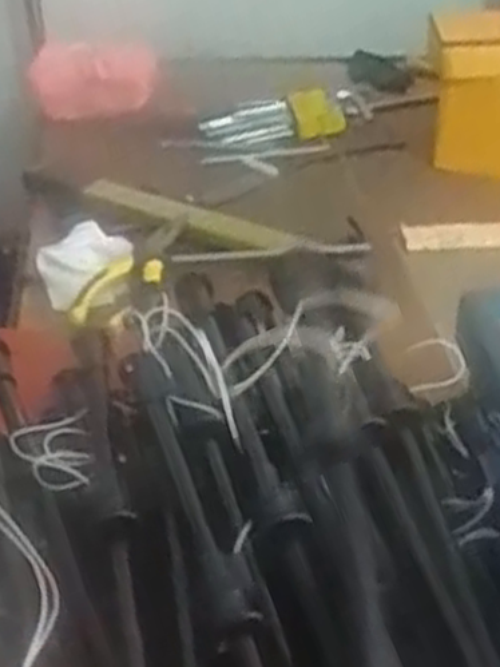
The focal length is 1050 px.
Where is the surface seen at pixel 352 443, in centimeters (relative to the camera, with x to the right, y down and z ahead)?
(5.1, 5.5, 52.3)

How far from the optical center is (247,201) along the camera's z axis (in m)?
1.087

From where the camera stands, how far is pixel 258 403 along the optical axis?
52.4cm

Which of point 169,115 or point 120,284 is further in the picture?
point 169,115

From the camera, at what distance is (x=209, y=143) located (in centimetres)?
108.4

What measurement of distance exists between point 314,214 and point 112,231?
0.260 meters

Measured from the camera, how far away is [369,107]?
1.117 meters

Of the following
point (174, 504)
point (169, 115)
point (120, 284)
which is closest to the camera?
point (174, 504)

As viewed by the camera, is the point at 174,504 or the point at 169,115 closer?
the point at 174,504

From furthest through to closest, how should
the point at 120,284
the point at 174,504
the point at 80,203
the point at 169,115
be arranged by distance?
the point at 169,115 > the point at 80,203 > the point at 120,284 > the point at 174,504

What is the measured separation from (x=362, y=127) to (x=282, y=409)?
65.6 cm

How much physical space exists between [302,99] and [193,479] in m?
0.670

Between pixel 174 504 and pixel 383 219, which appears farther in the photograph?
pixel 383 219

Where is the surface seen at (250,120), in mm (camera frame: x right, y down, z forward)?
(4, -208, 1099)

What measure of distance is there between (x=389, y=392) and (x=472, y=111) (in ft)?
1.906

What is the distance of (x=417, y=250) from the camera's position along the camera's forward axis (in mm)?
908

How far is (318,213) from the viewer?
1.096 metres

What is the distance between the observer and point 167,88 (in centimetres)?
107.7

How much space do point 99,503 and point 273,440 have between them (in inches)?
3.68

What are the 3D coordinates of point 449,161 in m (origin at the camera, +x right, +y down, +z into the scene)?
(0.204, -0.173, 1.081)

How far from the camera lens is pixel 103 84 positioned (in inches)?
42.53

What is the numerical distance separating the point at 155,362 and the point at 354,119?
0.607m

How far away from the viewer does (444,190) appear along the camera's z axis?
3.559 feet
